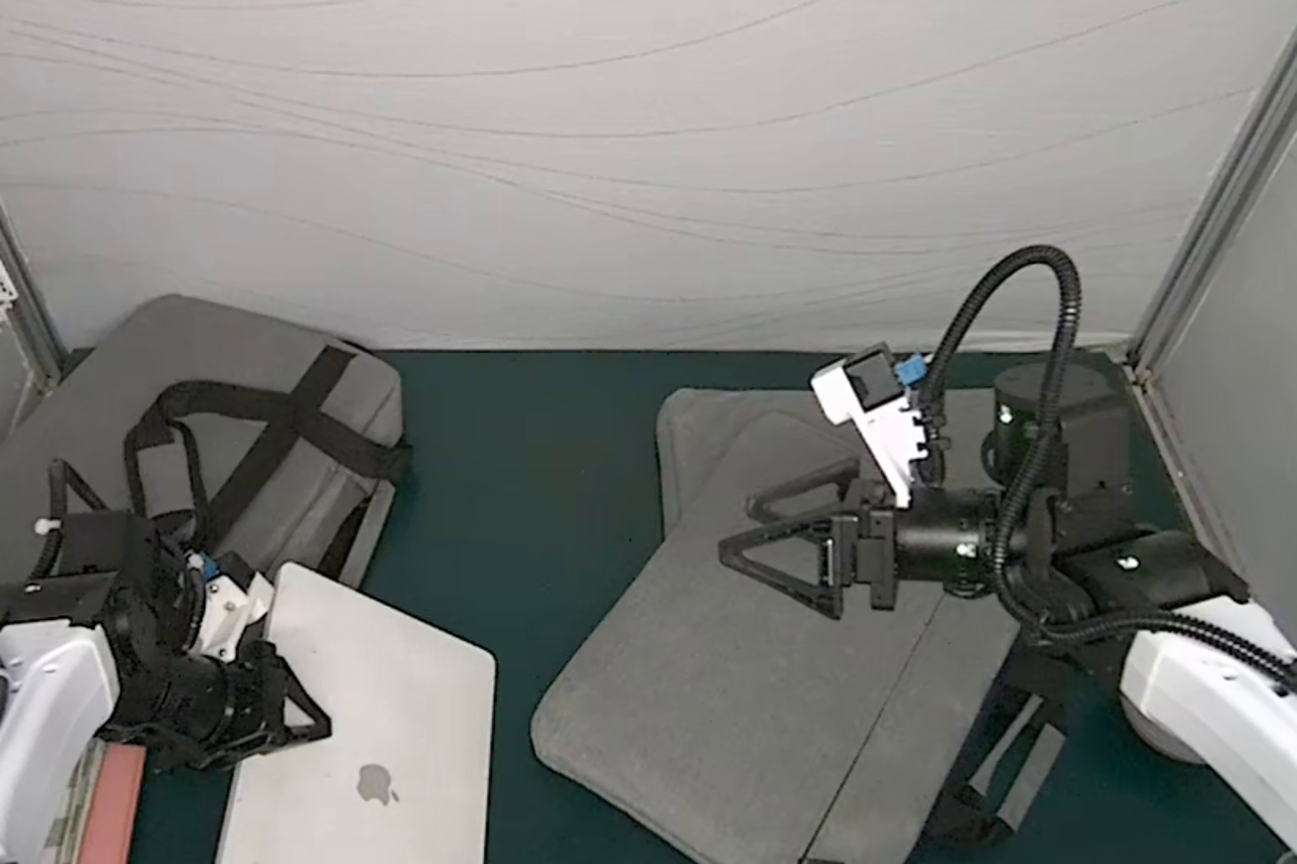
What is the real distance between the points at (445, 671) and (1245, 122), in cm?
87.4
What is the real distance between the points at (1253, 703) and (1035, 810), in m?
0.435
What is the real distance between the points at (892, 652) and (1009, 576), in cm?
33.7
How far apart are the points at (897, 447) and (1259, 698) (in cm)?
22.8
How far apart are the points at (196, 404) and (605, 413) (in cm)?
39.7
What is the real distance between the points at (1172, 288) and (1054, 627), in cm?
75.1
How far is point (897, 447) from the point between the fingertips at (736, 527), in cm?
11.5
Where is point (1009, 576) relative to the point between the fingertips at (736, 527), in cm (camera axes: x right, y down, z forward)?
13.0, 2.0, -11.3
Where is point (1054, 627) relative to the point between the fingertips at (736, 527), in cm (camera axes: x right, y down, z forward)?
14.4, 4.4, -13.6
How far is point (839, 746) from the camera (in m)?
0.910
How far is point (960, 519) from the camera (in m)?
0.669
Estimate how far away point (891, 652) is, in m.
0.947
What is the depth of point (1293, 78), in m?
0.996
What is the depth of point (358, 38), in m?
0.971
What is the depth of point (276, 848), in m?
0.776
